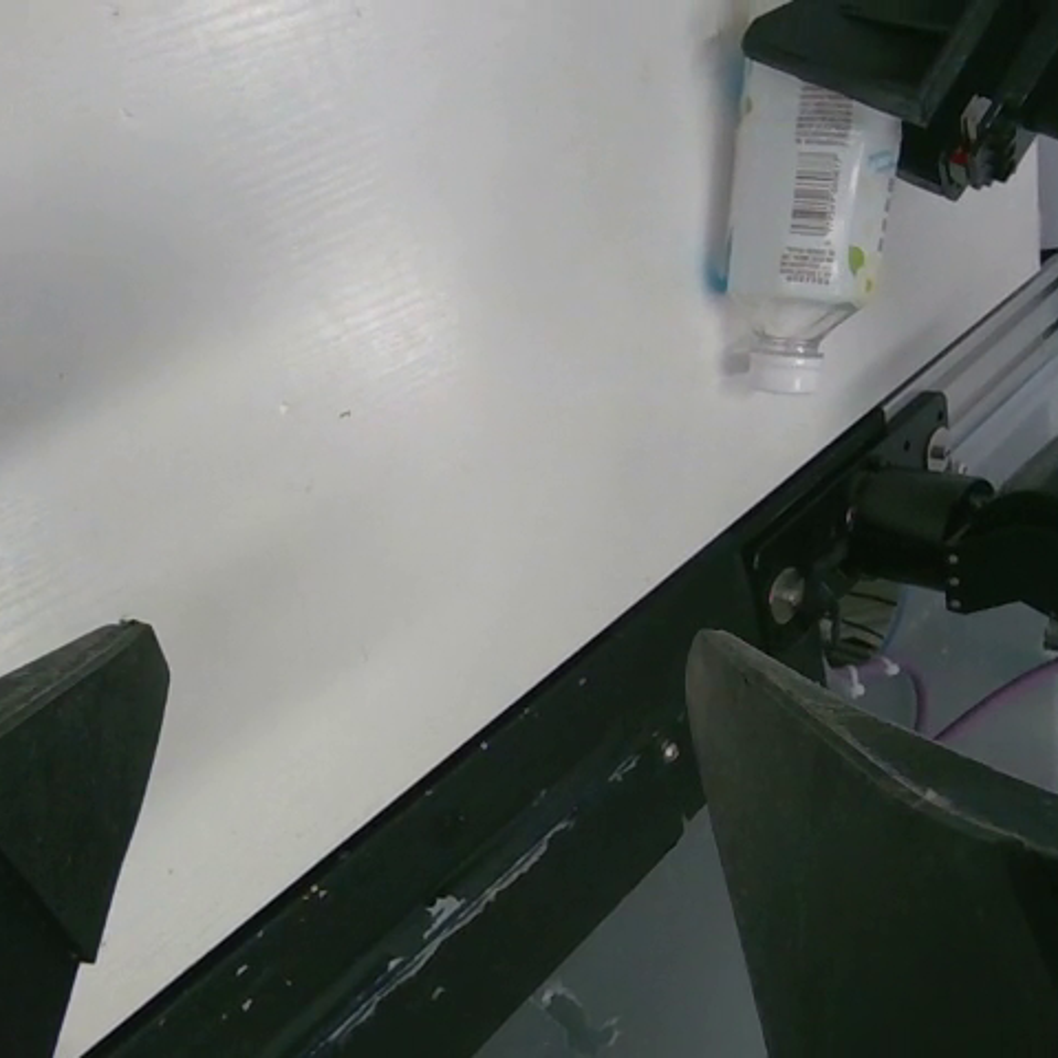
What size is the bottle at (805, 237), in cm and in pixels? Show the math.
Actual span ≈ 13.0 cm
Edge pixels: (785, 391), (825, 89)
Span in the image = sqrt((825 - 785)^2 + (391 - 89)^2) = 305 px
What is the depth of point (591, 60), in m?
0.359
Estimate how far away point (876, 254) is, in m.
0.393
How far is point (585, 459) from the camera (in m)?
0.397
